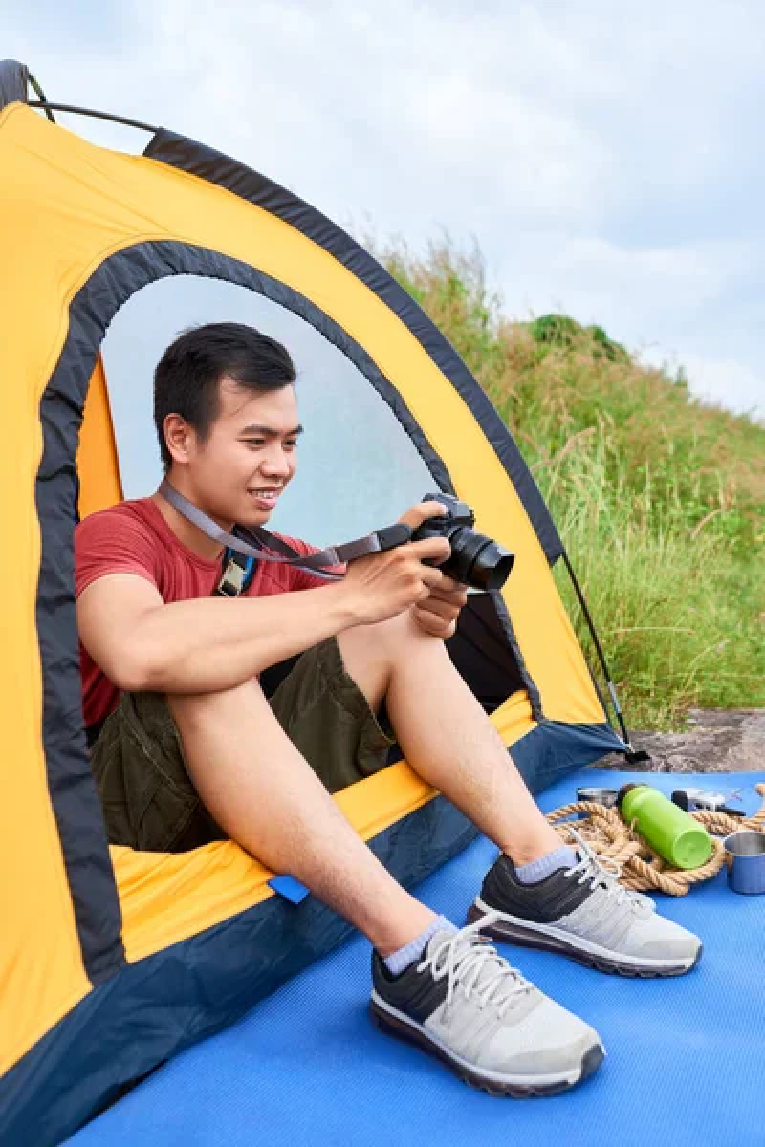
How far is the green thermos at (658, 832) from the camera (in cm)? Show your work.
Edges: (622, 788), (705, 864)
Real size across the view ~ 18.7 cm
Apparent size = sqrt((705 - 622)**2 + (864 - 788)**2) = 113 px
Focal length ~ 1170 px
Depth = focal length * real size / apparent size = 1170 * 18.7 / 113 = 193.6 cm
